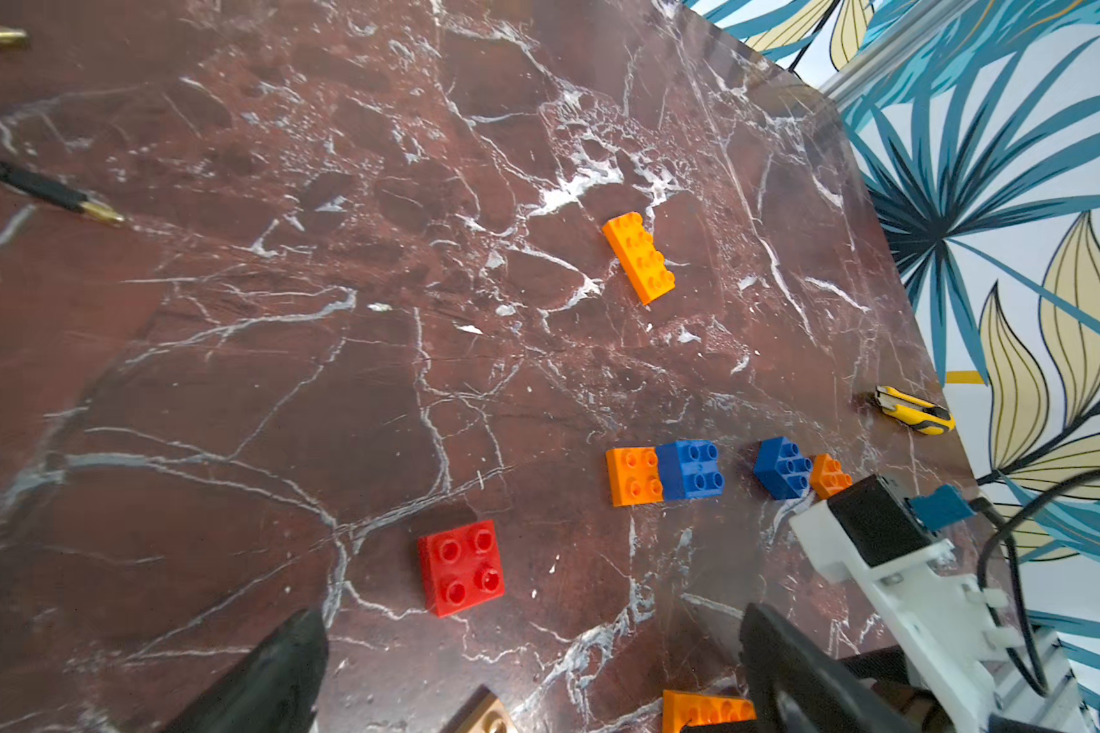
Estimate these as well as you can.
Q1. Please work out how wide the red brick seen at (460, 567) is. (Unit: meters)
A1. 0.035 m

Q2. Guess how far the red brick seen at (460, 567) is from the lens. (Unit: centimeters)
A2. 18.8 cm

